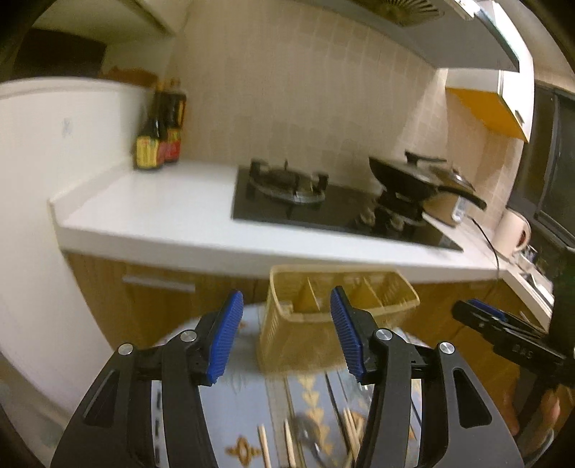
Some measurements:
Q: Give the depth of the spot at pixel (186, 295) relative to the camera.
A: 36.2 cm
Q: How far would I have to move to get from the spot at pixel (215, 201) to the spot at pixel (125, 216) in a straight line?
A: 19.5 cm
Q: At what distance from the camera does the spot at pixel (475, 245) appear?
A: 71.3 cm
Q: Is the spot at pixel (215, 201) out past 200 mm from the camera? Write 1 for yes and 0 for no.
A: 1
